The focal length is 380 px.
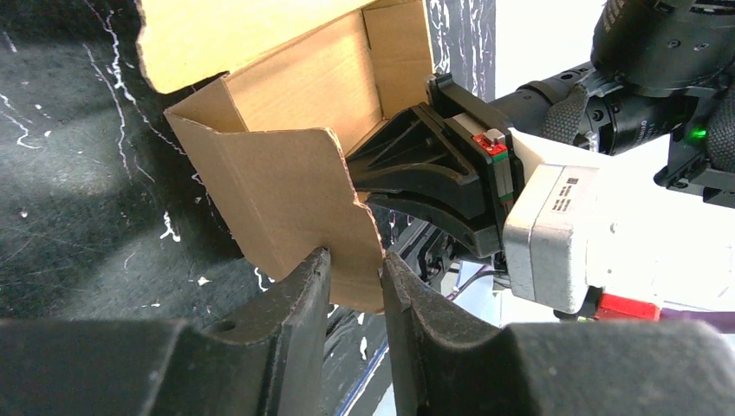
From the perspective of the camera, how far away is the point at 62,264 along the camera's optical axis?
141mm

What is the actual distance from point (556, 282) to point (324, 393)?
0.801ft

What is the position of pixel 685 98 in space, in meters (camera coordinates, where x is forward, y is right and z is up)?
(0.193, 0.169, 0.059)

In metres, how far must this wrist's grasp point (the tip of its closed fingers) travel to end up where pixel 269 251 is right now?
0.05

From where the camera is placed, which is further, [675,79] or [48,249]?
[675,79]

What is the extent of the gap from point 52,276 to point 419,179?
0.540 feet

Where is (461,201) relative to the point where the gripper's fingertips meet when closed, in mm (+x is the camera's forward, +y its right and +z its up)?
(27, 50, 22)

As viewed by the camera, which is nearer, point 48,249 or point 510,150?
point 48,249

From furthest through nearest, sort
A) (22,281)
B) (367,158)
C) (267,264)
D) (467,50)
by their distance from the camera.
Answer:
1. (467,50)
2. (367,158)
3. (267,264)
4. (22,281)

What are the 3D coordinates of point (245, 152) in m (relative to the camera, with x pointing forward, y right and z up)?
(0.136, -0.042, 0.022)

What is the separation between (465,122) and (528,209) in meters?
0.07

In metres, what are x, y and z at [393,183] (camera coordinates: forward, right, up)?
(0.216, 0.019, 0.016)

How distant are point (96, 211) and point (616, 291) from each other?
208mm

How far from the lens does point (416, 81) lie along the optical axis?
11.44 inches

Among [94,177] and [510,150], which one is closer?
[94,177]

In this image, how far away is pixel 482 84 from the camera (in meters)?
0.57

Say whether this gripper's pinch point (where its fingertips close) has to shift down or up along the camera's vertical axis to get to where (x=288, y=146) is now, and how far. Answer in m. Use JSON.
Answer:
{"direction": "up", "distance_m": 0.039}

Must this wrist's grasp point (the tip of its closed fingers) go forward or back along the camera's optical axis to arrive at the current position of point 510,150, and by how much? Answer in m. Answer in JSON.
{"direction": "forward", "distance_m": 0.019}

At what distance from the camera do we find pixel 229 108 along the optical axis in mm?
143

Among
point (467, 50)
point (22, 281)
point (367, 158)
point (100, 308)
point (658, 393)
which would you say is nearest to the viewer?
point (658, 393)

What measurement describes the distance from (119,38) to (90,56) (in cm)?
1.4

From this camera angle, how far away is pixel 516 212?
13.2 cm

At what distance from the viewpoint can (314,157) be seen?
0.12 m

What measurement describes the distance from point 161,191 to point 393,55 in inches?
7.83

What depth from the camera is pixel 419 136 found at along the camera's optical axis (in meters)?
0.23

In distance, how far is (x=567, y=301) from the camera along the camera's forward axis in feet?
0.43

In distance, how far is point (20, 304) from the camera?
0.432 feet
